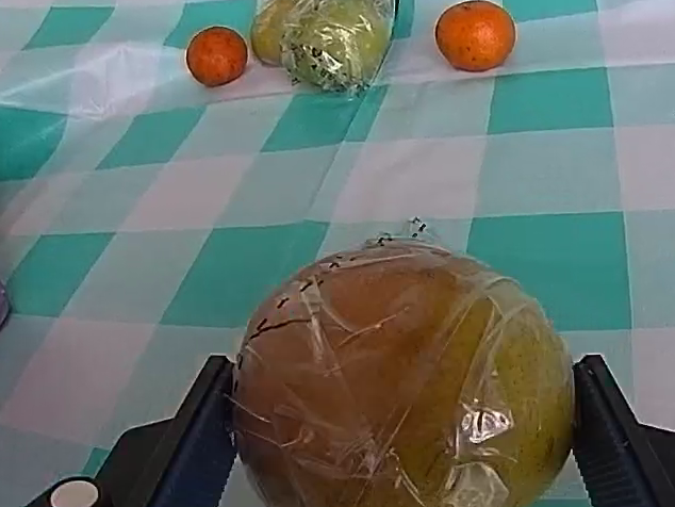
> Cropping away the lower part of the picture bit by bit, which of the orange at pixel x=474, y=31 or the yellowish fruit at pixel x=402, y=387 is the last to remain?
the orange
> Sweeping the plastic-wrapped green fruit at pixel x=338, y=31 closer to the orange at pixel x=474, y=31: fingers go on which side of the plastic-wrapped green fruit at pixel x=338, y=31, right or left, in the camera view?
left
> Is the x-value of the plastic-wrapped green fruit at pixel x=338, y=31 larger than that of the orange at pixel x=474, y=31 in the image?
no
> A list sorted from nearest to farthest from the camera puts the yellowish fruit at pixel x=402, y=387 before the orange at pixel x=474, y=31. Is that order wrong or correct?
correct
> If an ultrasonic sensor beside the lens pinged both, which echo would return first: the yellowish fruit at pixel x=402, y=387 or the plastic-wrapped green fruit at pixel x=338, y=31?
the yellowish fruit
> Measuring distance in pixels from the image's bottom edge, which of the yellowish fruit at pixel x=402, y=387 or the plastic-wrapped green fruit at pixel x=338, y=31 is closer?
the yellowish fruit
